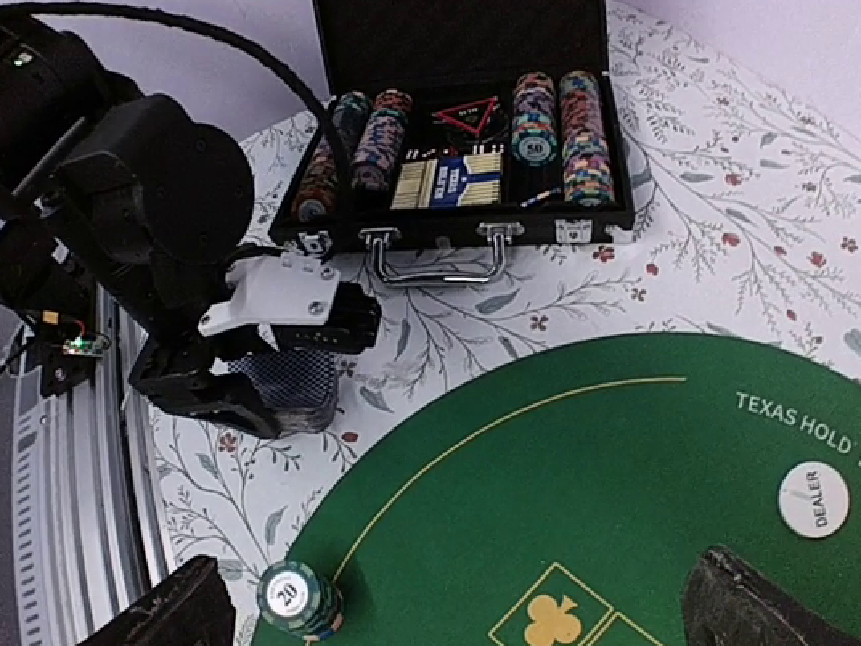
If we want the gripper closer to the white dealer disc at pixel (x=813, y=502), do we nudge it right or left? right
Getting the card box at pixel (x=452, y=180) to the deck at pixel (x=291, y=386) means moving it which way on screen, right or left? left
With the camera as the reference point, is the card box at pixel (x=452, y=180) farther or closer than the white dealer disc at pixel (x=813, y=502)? farther
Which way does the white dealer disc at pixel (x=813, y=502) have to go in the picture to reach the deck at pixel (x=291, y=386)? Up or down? up
